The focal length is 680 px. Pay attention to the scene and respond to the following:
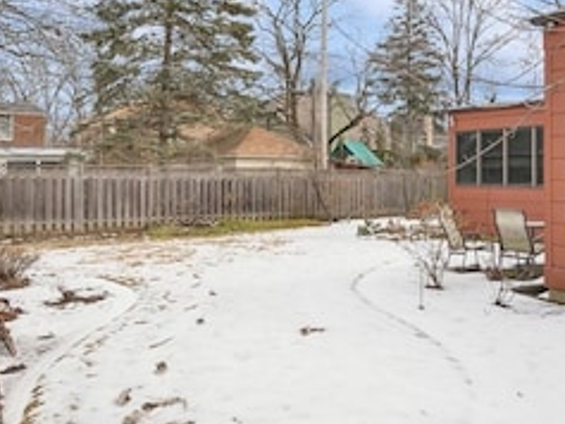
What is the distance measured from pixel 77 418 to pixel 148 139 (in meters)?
19.1

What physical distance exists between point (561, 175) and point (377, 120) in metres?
26.3

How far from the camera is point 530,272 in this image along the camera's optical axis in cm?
835

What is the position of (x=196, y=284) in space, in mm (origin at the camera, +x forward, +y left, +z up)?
(8387, 1002, -853)

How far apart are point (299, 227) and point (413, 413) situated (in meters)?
12.9

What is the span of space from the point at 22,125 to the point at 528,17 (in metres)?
29.0

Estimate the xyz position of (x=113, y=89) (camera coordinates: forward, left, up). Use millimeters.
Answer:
(22234, 5375, 4009)

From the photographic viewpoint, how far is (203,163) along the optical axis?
77.7ft

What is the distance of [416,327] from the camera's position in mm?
5890

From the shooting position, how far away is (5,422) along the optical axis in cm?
432

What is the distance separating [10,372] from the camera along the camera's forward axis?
527 centimetres

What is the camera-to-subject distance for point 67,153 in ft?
85.6

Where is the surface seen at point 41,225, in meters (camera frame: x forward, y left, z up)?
(14.75, 4.99, -0.23)

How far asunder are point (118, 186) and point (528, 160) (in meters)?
8.83

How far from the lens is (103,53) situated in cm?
2217

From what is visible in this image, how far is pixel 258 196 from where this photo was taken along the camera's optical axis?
1787 centimetres

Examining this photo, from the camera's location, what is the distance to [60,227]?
14978 millimetres
